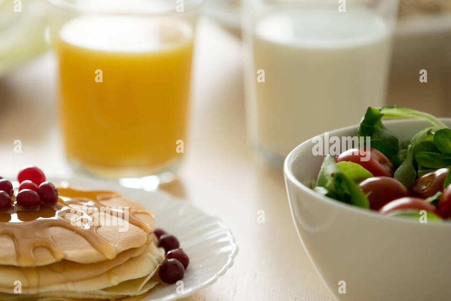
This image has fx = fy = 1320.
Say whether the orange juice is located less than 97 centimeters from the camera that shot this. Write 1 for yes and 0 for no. 1
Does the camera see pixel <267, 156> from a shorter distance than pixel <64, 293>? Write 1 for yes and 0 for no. 0
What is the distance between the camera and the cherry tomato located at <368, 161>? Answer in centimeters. 55.7 centimeters
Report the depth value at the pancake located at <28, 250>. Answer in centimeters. 55.6 centimeters
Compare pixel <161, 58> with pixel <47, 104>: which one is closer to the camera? pixel <161, 58>
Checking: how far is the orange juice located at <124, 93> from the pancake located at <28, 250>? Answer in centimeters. 20.4 centimeters
